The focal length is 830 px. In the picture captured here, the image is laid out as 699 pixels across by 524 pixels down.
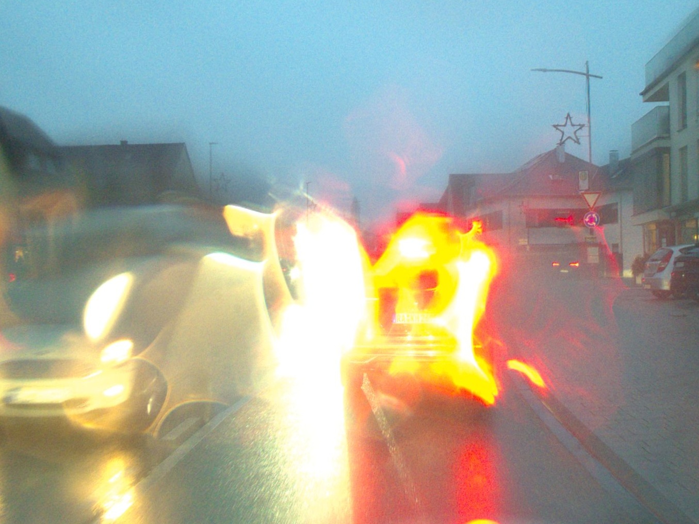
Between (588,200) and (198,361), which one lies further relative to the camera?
(588,200)

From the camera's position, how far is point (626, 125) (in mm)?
31784

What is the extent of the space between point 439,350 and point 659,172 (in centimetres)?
3237

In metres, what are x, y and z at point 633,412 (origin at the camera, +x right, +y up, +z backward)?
(2.79, -1.41, -8.10)

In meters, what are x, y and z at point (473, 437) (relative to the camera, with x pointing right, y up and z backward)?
(1.08, -1.45, -7.21)

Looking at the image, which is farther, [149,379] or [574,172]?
[574,172]

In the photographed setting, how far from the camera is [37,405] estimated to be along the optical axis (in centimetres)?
792

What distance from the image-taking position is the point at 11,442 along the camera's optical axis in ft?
25.4

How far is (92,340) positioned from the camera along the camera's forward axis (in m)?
8.17

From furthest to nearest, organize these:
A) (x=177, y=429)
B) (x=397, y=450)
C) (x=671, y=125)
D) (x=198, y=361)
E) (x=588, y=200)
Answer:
1. (x=671, y=125)
2. (x=588, y=200)
3. (x=198, y=361)
4. (x=397, y=450)
5. (x=177, y=429)

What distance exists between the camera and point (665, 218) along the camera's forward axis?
37899 mm

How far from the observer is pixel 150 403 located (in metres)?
8.26

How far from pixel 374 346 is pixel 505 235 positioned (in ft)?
233

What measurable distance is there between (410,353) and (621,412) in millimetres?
2233

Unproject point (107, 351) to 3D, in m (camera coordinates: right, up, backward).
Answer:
(-2.34, -0.83, -8.12)

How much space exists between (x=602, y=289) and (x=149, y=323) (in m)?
26.3

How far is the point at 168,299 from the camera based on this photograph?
920cm

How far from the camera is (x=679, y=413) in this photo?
7893 mm

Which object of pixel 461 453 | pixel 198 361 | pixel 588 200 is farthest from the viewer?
pixel 588 200

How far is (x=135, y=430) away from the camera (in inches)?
317

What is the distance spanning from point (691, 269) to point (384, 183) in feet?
45.1

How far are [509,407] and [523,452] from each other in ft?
6.77

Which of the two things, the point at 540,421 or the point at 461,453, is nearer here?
the point at 461,453
